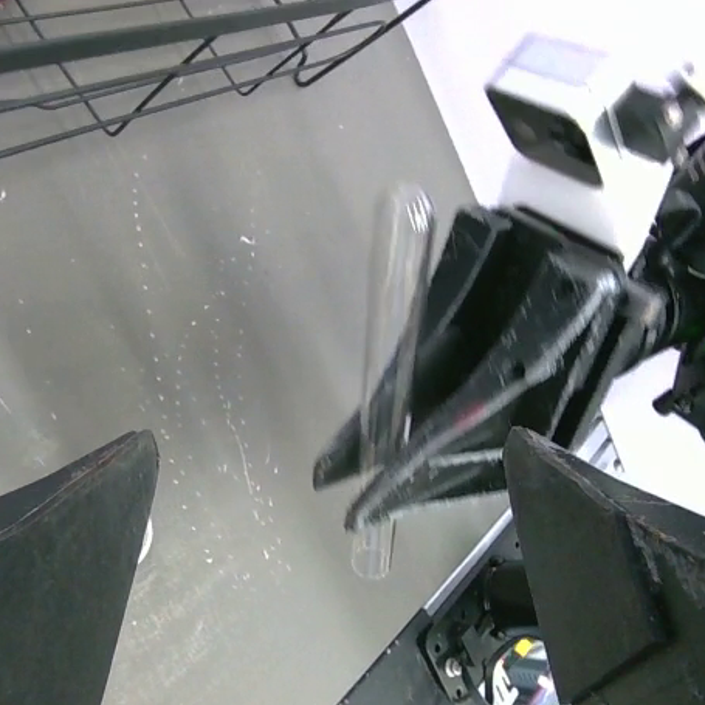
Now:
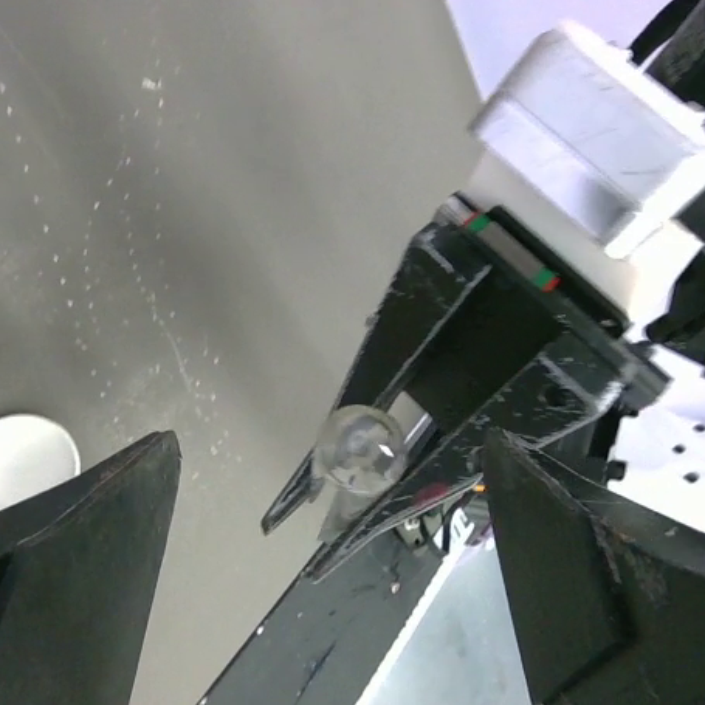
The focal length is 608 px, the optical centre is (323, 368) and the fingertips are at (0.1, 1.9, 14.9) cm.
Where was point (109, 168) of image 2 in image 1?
[207, 296]
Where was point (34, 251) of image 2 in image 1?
[140, 352]
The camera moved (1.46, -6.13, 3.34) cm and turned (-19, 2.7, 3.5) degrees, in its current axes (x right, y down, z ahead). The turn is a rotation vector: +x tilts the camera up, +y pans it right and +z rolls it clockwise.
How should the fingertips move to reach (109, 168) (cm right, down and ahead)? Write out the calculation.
In image 1: (207, 296)
Lens distortion: small
Without the rotation = (207, 296) rotated by (19, -2.7, -3.5) degrees = (152, 82)
Shift in y = 82 - 168 = -86 px
Pixels from centre = 82 - 368 = -286 px
Depth = (focal length × move down - pixels from centre × move ahead) / shift = (608 × (-6.13) - (-286) × 3.34) / (-86) = (-3727.04 - (-955.24)) / (-86) = -2771.8 / (-86) = 32.2 cm
Right of the camera ≈ -11.5 cm
Down from the camera ≈ -10.7 cm
From the fingertips = (right, down, depth) - fingertips = (-11.5, -10.7, 32.2) - (0.1, 1.9, 14.9) = (-11.6, -12.6, 17.3) cm
Would closing now pinch that exact spot? no
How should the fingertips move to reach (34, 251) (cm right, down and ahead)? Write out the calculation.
In image 1: (140, 352)
Lens distortion: small
Without the rotation = (140, 352) rotated by (19, -2.7, -3.5) degrees = (88, 152)
Shift in y = 152 - 251 = -99 px
Pixels from centre = 152 - 368 = -216 px
Depth = (focal length × move down - pixels from centre × move ahead) / shift = (608 × (-6.13) - (-216) × 3.34) / (-99) = (-3727.04 - (-721.44)) / (-99) = -3005.6 / (-99) = 30.4 cm
Right of the camera ≈ -14.6 cm
Down from the camera ≈ -5.9 cm
From the fingertips = (right, down, depth) - fingertips = (-14.6, -5.9, 30.4) - (0.1, 1.9, 14.9) = (-14.7, -7.8, 15.5) cm
Would closing now pinch that exact spot? no
